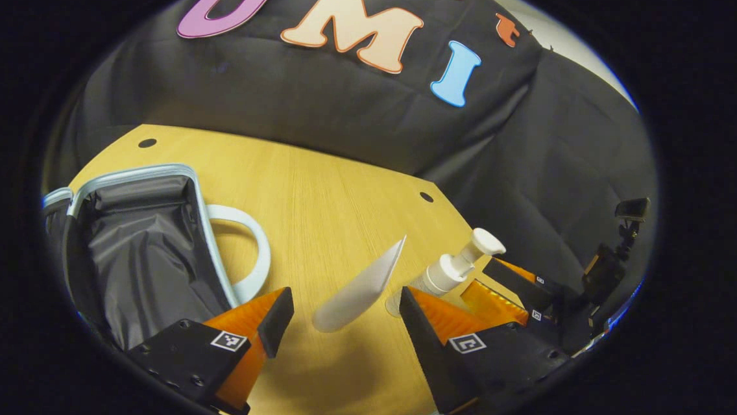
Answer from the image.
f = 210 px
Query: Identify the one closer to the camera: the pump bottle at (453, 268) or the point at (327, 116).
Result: pump bottle at (453, 268)
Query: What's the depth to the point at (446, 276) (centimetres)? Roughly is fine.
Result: 21
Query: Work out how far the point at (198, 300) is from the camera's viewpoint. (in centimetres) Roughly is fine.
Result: 15
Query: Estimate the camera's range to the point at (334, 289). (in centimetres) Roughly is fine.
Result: 27
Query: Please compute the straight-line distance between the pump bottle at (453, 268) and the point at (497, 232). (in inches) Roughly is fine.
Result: 26
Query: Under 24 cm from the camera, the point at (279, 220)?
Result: No.
